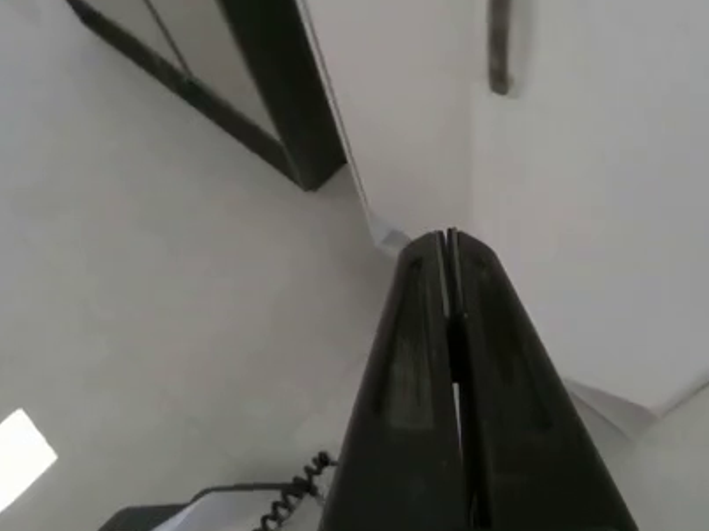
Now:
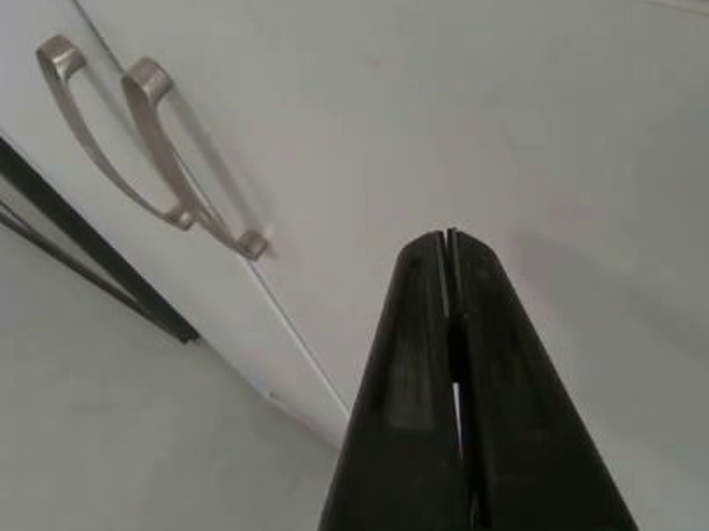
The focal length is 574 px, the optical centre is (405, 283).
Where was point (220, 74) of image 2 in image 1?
out of view
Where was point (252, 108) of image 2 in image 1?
out of view
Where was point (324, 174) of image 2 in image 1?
out of view
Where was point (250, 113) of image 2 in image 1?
out of view
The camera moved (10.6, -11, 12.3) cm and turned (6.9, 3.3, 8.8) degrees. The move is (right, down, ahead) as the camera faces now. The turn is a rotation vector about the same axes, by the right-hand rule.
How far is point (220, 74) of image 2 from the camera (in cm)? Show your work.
Same point in image 1: out of view, so can't triangulate
Depth by eye ≈ 17.1 cm
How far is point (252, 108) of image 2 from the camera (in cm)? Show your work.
Same point in image 1: out of view, so can't triangulate
Depth by eye ≈ 17.4 cm
